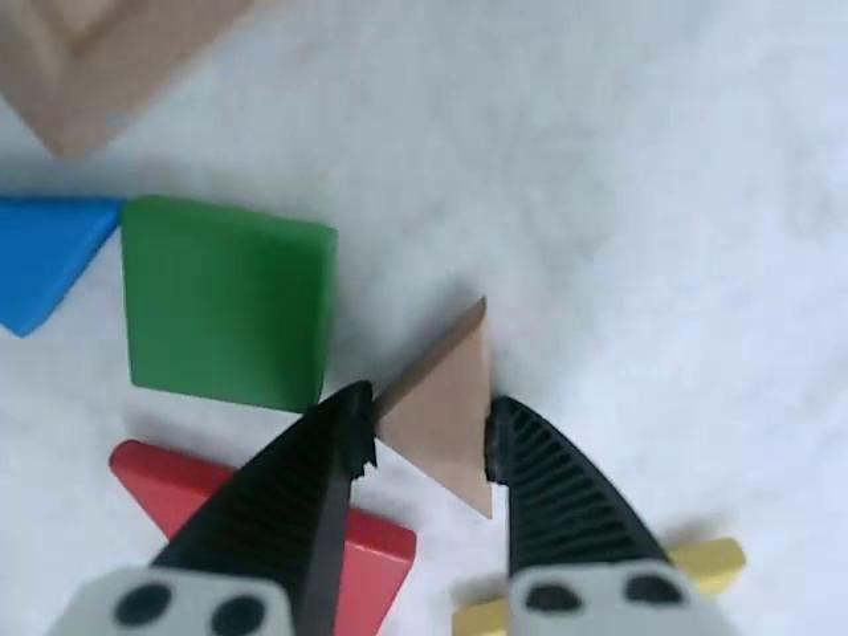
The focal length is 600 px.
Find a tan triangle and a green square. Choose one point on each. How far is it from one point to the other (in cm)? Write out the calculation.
Tan triangle: at (444, 411), depth ~ 11.6 cm
Green square: at (224, 302), depth ~ 11.4 cm
Difference across the image ~ 4.7 cm
Depth difference = 11.6 - 11.4 = 0.2 cm
Total distance = sqrt(difference across the image**2 + depth difference**2) = sqrt(4.7**2 + 0.2**2) = 4.7 cm
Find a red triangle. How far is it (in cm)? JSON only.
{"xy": [363, 542], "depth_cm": 13.9}
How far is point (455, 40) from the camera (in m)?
0.10
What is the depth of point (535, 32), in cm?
9.6
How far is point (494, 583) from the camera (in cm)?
15.2
